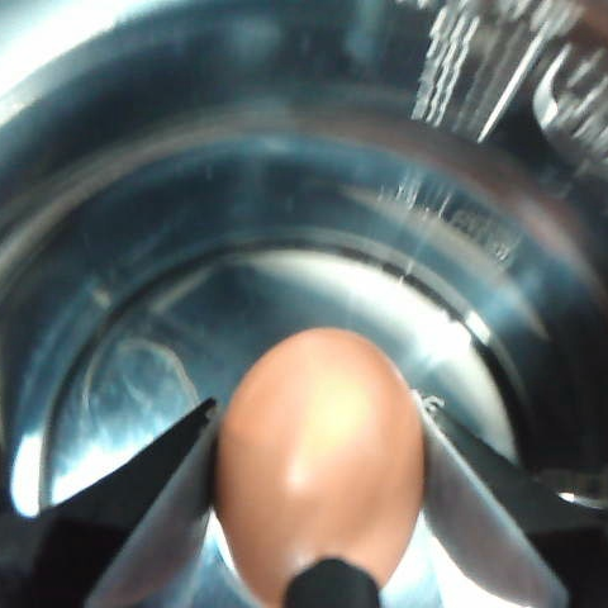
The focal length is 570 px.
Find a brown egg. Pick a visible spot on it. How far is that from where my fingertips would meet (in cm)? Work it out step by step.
Where the fingertips would meet: at (325, 412), depth: about 13.4 cm
Brown egg: at (319, 449), depth: about 9.5 cm
Ahead = object depth - fingertip depth = 9.5 - 13.4 = -3.9 cm
Right of the fingertips: about -0.1 cm
Down from the fingertips: about -0.1 cm
Straight-line distance = sqrt(ahead^2 + right^2 + down^2) = sqrt((-3.9)^2 + (-0.1)^2 + (-0.1)^2) = 3.9 cm
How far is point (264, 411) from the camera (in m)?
0.103
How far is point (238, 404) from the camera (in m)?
0.110
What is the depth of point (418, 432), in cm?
11.3
